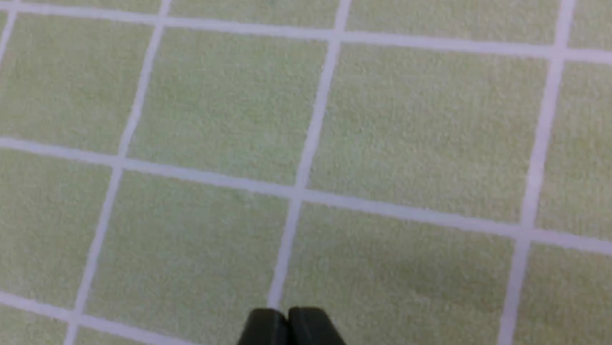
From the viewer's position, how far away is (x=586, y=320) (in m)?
0.170

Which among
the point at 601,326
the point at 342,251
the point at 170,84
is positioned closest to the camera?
the point at 601,326

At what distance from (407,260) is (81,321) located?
4.20 inches

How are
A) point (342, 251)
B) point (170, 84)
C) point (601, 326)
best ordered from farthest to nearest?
point (170, 84) > point (342, 251) > point (601, 326)

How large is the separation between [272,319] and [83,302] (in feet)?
0.402

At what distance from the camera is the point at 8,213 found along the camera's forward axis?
223 millimetres

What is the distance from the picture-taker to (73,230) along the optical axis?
0.704 feet

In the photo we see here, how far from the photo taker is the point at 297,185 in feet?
0.650

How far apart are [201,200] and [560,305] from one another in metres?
0.108

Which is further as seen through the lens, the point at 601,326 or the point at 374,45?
the point at 374,45

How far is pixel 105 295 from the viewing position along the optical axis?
0.679 ft

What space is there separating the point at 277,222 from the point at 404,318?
4.7 cm

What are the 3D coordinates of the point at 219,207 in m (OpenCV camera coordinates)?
(-0.027, 0.011, 0.203)

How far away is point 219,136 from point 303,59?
0.036 meters

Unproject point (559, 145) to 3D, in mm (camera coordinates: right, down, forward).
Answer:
(68, -7, 181)

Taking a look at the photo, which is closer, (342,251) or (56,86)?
(342,251)

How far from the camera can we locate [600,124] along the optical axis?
180 mm

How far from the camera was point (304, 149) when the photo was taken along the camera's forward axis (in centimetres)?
20.0

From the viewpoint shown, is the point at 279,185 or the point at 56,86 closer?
the point at 279,185

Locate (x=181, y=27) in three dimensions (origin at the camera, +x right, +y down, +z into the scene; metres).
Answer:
(-0.042, -0.049, 0.219)

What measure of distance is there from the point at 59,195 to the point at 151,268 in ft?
0.145

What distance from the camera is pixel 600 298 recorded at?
0.171 meters

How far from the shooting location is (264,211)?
0.653 ft
